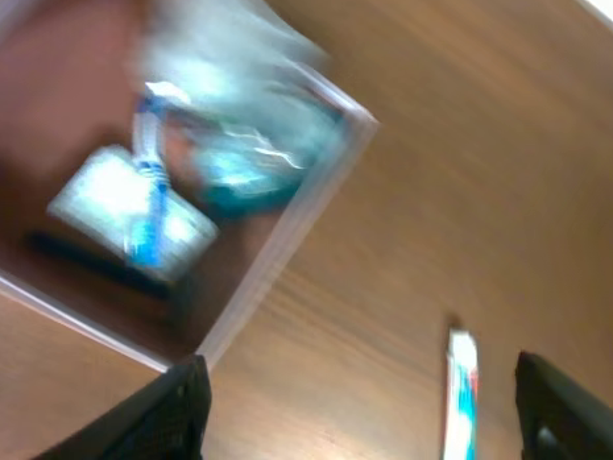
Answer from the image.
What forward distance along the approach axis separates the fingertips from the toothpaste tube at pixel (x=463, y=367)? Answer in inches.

around 8.0 in

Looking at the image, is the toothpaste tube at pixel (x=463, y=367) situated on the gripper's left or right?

right

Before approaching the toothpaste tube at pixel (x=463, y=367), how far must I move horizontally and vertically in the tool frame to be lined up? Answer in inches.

3.6 in right; 7.4 in down

